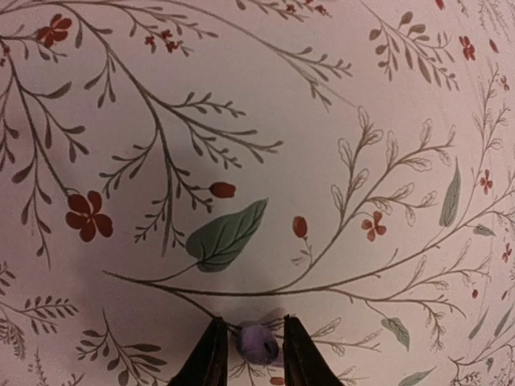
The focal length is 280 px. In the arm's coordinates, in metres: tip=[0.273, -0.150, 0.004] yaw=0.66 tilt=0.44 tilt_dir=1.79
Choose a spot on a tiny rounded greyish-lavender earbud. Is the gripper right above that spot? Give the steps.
Tiny rounded greyish-lavender earbud: pixel (256, 343)
Spot straight below the gripper: (255, 327)
Offset right in the image ~ 0.000 m
Offset up in the image ~ -0.006 m
Image right, in the arm's axes = (cos(yaw), sin(yaw)) = (cos(0.66), sin(0.66)) = (0.790, 0.613)
Image up, in the arm's axes = (-sin(yaw), cos(yaw)) = (-0.613, 0.790)
Move = offset right * image right + offset up * image up = 0.000 * (0.790, 0.613) + (-0.006) * (-0.613, 0.790) = (0.004, -0.005) m
New position = tip + move = (0.273, -0.150) + (0.004, -0.005) = (0.277, -0.155) m
Distance to move = sqrt(0.004**2 + (-0.005)**2) = 0.006 m
Lined up (within 0.02 m)? 0.006 < 0.02, so yes
